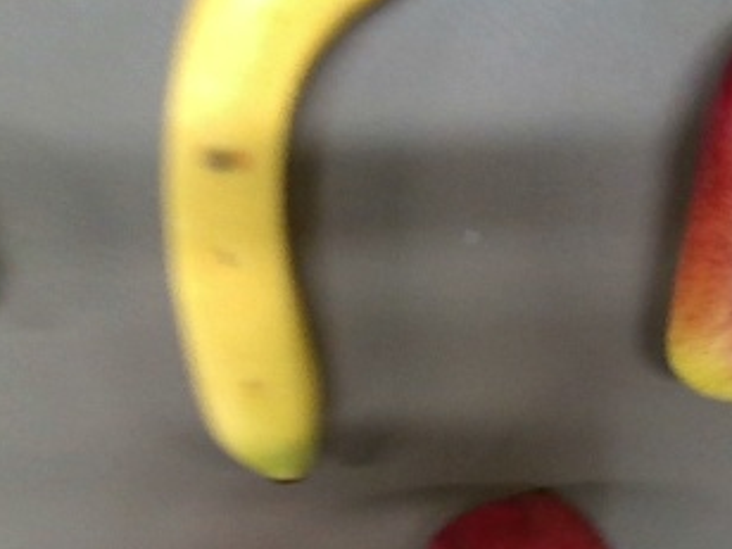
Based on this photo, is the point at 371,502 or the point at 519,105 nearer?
the point at 519,105

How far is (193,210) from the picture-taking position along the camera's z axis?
25.0 cm

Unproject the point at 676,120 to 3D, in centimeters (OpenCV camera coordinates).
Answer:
(9.0, -4.5, 26.8)

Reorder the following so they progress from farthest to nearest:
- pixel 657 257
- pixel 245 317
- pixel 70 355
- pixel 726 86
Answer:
pixel 70 355 → pixel 657 257 → pixel 245 317 → pixel 726 86

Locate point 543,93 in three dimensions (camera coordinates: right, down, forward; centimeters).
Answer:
(5.1, -5.2, 26.9)

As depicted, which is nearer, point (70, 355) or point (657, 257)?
point (657, 257)

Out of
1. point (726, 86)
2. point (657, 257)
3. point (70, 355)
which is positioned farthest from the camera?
point (70, 355)

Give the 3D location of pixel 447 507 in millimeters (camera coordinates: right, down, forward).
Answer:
(28, 80, 311)

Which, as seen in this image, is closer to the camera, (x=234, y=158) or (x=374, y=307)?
(x=234, y=158)

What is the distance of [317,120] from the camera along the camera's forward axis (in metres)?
0.276

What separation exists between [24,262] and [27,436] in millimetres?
62

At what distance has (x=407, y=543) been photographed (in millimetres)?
316

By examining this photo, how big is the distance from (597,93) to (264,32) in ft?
0.320

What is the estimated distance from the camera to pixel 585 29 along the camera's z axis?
263 millimetres

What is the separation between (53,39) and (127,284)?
0.246 feet

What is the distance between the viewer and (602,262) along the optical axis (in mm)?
282

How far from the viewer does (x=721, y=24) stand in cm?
25.9

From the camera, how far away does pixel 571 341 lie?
0.290 meters

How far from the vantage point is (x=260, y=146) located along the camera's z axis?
0.808ft

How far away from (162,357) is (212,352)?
4.5 centimetres

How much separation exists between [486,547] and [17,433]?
163 mm

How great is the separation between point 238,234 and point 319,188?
0.130 feet

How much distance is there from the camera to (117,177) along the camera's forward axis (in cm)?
28.6
